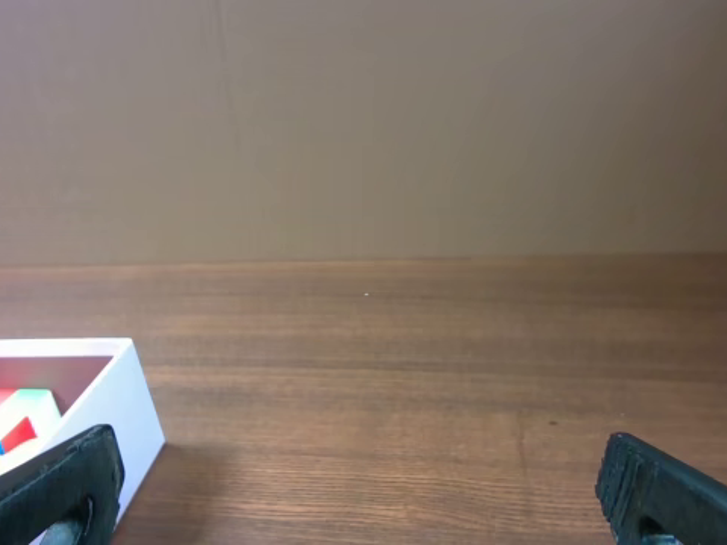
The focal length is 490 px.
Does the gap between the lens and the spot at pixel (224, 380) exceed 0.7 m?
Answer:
no
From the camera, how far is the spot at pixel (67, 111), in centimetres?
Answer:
58.8 cm
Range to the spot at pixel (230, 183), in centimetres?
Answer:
61.1 cm
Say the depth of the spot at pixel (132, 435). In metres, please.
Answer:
0.321 m
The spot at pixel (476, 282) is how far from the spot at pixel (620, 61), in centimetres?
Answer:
27.7 cm
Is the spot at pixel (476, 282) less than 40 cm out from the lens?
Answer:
no
